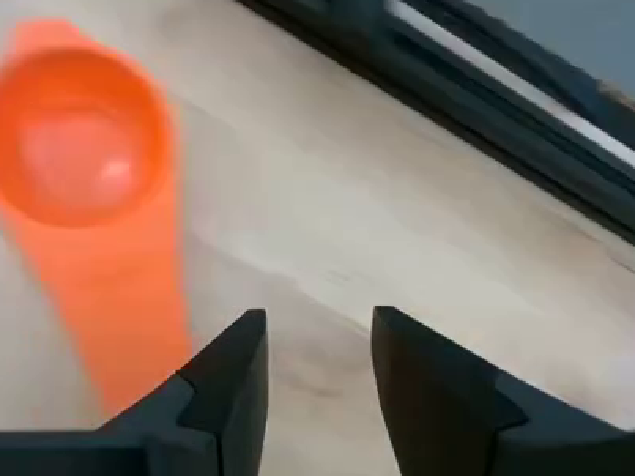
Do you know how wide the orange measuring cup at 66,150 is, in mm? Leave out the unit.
55

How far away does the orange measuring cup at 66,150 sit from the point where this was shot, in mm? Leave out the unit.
161

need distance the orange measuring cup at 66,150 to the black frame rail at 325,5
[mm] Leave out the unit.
112

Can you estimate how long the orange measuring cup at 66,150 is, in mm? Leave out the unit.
106

